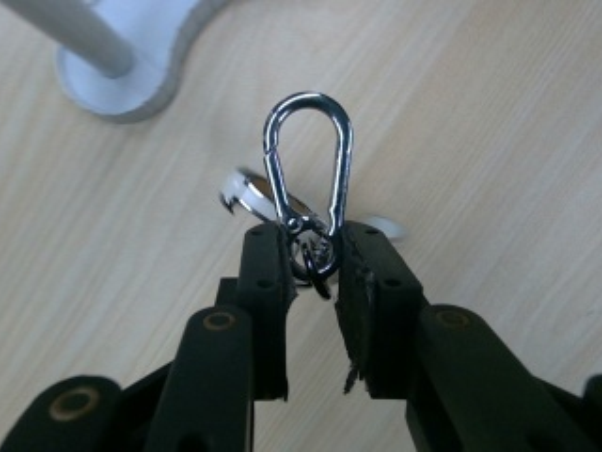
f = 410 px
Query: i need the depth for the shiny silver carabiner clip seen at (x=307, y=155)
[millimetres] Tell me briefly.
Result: That's 208 mm.
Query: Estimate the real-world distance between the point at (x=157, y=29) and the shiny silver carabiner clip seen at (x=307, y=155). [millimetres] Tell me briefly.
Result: Roughly 96 mm.
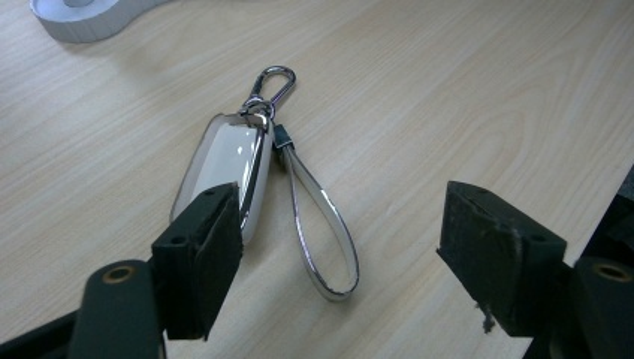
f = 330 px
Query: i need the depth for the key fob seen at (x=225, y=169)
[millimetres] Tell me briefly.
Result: That's 145 mm.
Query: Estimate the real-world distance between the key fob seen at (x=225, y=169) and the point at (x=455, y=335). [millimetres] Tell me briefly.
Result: Roughly 121 mm.
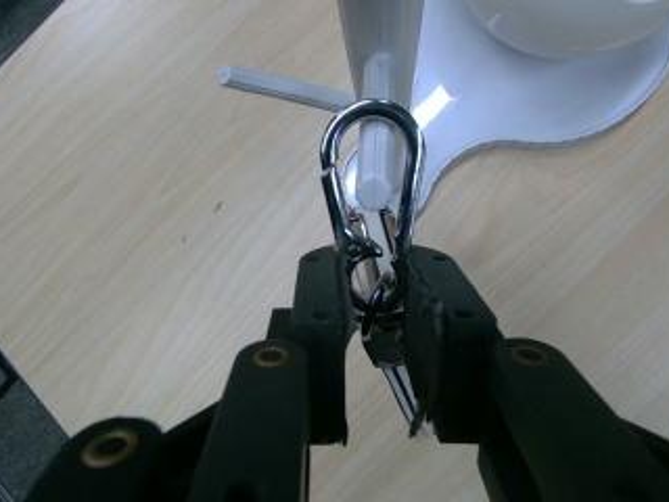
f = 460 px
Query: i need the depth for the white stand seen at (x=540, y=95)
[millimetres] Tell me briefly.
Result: That's 289 mm.
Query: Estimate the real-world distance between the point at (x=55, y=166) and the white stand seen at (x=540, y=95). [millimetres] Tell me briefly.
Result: Roughly 347 mm.
